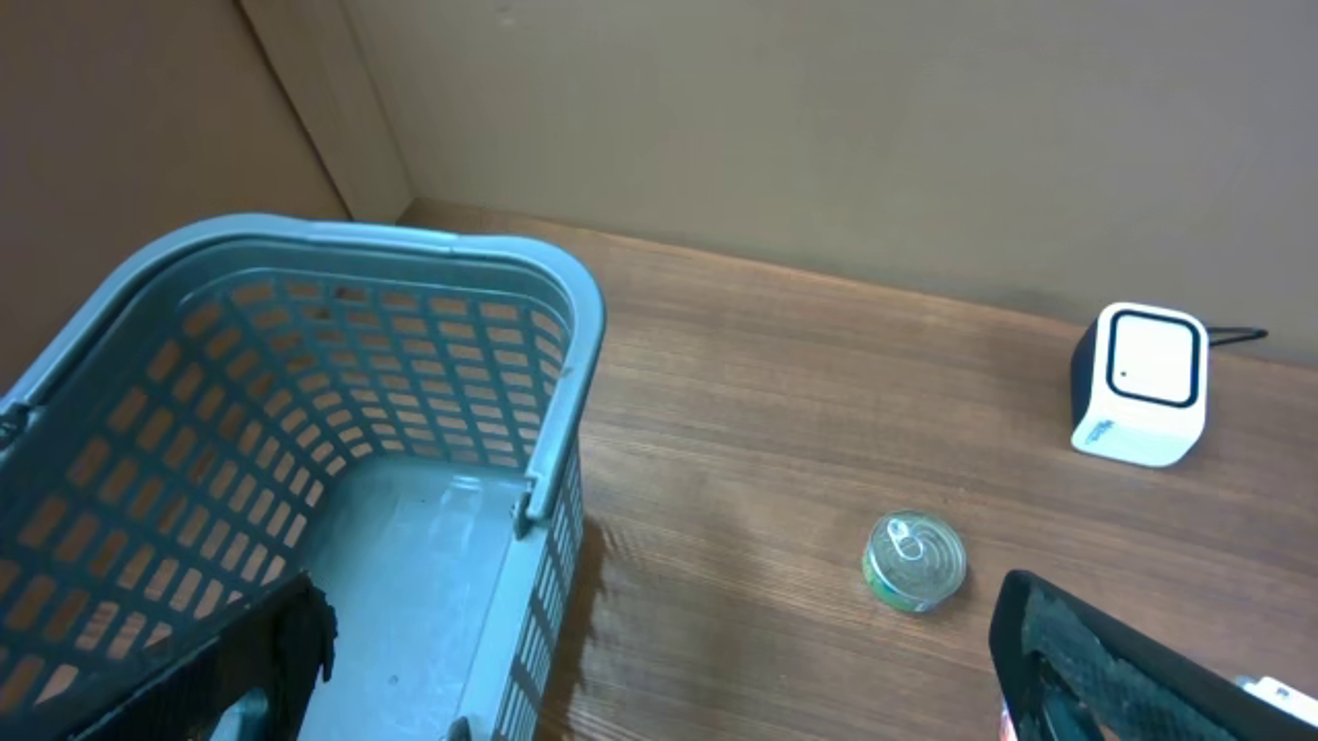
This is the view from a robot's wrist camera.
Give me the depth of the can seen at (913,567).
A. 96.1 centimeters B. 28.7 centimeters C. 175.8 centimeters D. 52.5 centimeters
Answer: D
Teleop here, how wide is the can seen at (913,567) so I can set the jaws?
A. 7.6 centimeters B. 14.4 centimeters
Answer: A
